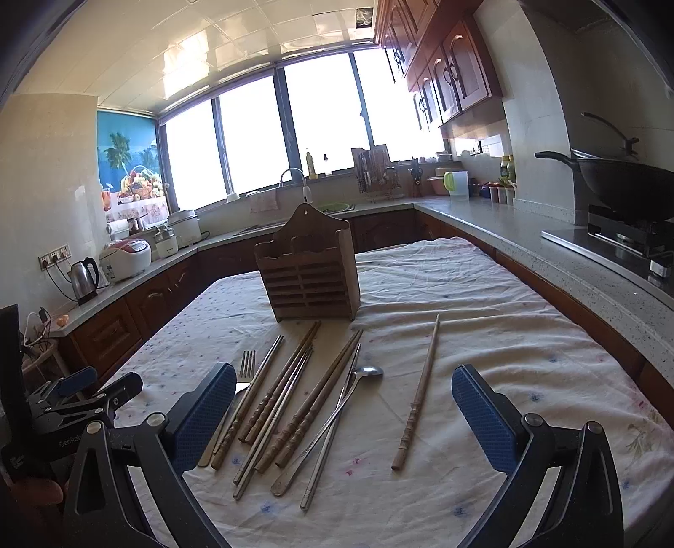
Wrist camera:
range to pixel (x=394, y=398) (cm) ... 23.6
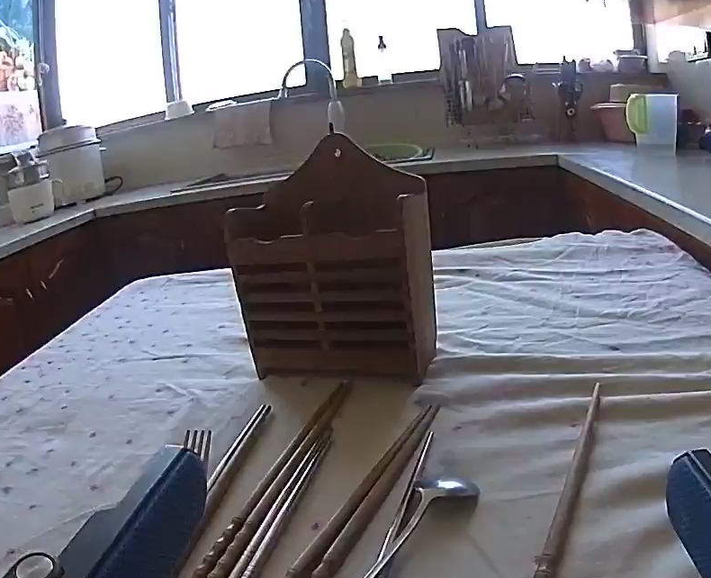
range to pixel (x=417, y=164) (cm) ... 147.0
